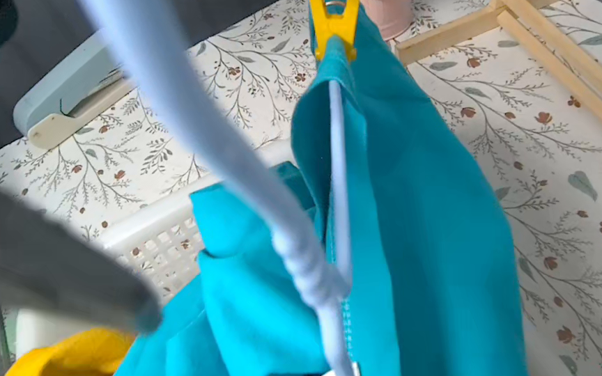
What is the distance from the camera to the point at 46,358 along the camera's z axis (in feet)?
0.910

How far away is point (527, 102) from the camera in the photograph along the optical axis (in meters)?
0.456

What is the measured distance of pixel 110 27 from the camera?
5.1 cm

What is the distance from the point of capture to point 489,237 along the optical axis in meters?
0.204

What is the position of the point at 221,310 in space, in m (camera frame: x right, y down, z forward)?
(-0.028, 0.042, 0.180)

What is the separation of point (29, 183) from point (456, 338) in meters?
0.522

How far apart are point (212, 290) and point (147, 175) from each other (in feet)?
1.202

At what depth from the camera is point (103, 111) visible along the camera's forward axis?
0.602 m

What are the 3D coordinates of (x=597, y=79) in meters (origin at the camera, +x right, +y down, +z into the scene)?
(0.272, -0.093, 0.395)

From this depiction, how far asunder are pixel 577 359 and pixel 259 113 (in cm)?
38.3

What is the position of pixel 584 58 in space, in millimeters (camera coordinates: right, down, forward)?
(269, -114, 409)

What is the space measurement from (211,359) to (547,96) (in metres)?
0.418

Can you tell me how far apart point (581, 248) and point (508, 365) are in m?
0.230

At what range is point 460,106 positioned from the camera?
475 millimetres

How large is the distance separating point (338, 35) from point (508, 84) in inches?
13.79

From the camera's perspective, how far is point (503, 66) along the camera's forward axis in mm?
493

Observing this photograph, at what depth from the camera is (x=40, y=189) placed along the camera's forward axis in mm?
550

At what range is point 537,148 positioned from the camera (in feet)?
1.382
